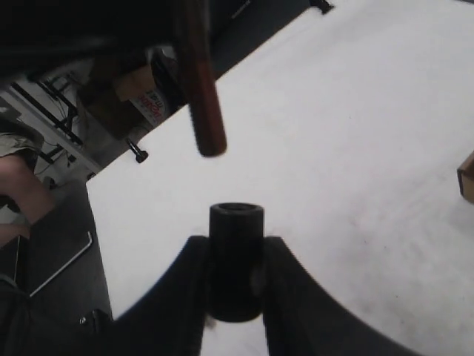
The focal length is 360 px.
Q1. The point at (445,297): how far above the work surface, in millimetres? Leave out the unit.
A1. 0

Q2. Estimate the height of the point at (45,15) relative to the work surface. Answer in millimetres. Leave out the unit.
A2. 311

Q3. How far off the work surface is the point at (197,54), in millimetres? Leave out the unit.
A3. 286

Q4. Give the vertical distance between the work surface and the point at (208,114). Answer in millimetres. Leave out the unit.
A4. 273

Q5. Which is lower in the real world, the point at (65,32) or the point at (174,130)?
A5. point at (174,130)

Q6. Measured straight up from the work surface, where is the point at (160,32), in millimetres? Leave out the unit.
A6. 296

